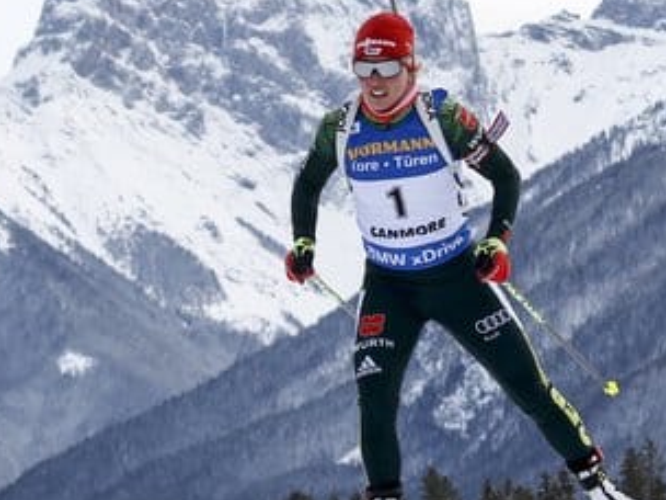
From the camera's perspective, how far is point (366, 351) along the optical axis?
1445 cm

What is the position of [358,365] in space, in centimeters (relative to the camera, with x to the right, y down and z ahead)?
(19, 85, 1454)

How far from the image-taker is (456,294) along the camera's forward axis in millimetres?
14342

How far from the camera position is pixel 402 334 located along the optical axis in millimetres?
14480

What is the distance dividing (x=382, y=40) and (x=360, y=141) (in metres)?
0.76

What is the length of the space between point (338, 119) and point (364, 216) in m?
0.74

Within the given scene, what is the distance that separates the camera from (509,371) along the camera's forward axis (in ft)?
46.9

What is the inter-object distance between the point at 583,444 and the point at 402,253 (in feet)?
6.58

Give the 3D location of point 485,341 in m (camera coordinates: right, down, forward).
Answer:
(1.11, 0.66, 14.25)

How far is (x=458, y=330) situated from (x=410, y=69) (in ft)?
6.36

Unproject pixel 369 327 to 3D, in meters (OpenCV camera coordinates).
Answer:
(0.27, 0.58, 14.50)

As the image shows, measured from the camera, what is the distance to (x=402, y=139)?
1421 cm

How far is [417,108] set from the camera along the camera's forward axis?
46.7ft

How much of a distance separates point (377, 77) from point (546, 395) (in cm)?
263

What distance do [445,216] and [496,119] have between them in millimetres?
812

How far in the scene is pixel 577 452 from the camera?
14.6m

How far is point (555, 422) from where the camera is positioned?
1448cm

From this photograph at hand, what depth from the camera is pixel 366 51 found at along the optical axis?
46.5 feet
